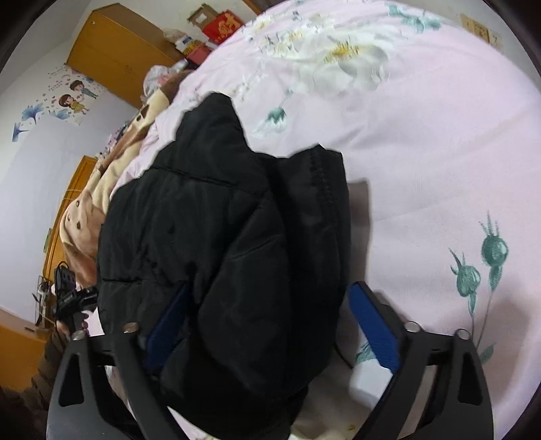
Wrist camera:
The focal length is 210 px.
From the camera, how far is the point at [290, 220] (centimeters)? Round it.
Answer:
That's 12 centimeters.
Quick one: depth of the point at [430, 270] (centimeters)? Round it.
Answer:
Depth: 9 centimeters.
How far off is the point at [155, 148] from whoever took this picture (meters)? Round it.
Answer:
0.62 meters from the camera.
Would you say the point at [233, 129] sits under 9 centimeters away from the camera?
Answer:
nope
